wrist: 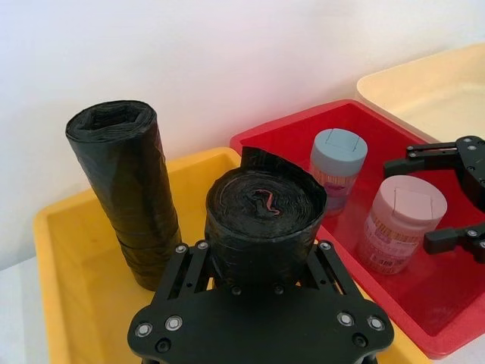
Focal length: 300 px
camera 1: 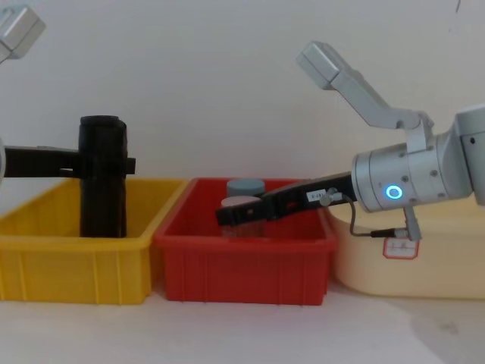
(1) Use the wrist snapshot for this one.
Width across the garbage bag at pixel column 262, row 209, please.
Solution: Something like 4.7 centimeters.
